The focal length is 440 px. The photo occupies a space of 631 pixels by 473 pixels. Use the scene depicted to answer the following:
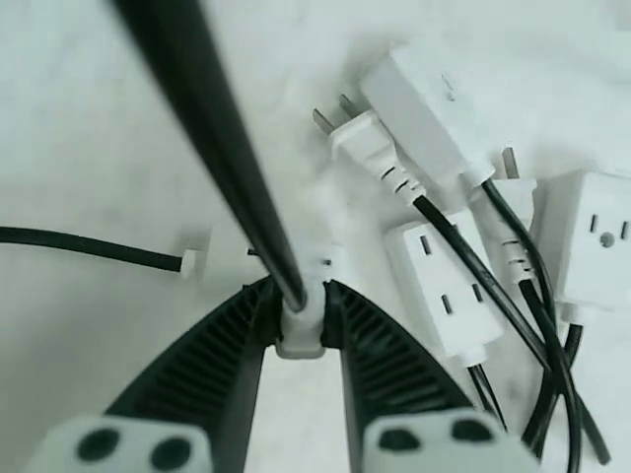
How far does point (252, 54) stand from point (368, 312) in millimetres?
113

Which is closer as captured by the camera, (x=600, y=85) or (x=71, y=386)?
(x=71, y=386)

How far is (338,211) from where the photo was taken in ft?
0.558

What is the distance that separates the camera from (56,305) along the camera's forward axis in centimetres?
15.5

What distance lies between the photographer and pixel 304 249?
0.166 m

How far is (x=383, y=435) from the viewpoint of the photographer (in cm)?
7.6

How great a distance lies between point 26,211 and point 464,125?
0.156 m

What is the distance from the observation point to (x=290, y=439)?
6.31 inches

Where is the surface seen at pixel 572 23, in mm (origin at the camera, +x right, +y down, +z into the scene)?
(105, -91, 189)

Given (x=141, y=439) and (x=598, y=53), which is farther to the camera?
(x=598, y=53)

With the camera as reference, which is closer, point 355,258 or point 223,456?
point 223,456

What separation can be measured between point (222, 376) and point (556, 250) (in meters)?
0.129

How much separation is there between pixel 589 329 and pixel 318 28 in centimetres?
16.0

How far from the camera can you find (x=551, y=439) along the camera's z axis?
171 millimetres

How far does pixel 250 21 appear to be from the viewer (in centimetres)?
17.3

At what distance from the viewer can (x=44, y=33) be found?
16.2 centimetres

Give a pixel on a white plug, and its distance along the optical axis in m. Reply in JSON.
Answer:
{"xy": [301, 335], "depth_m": 0.122}

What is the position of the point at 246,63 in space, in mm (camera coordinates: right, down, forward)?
(-30, -67, 171)
